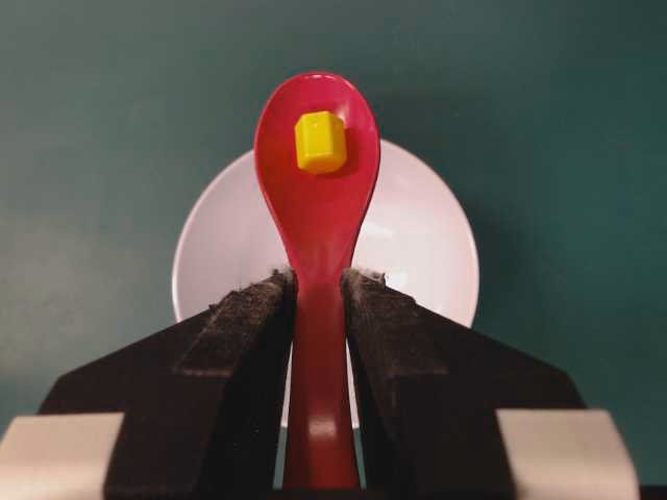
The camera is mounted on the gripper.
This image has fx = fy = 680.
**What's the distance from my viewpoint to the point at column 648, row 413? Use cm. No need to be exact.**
38 cm.

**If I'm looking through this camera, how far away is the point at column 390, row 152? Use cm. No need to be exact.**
About 36 cm from the camera.

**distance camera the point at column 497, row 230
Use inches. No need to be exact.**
I'd say 16 in.

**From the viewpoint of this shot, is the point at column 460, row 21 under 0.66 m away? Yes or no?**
yes

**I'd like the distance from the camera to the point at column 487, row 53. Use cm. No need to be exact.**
Somewhere near 43 cm.

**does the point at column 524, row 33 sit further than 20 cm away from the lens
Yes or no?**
yes

